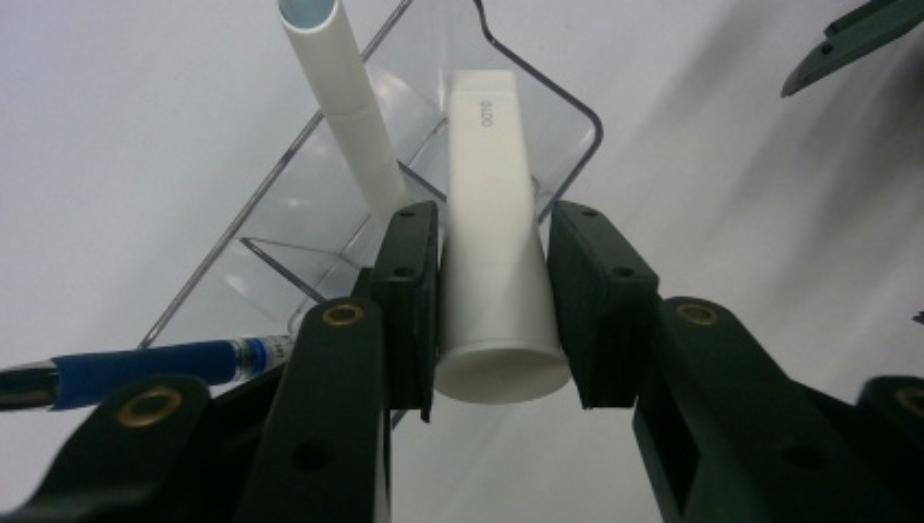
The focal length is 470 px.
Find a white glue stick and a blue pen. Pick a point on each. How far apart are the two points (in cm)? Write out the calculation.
White glue stick: pixel (334, 66), depth ≈ 9.4 cm
Blue pen: pixel (62, 384), depth ≈ 9.2 cm
Offset in the image plane ≈ 8.3 cm
Depth offset = 9.4 − 9.2 = 0.2 cm
Distance = √(offset in the image plane² + depth offset²) = √(8.3² + 0.2²) = 8.3 cm
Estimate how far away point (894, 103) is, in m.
0.220
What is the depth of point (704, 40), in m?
0.221
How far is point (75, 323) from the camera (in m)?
0.213
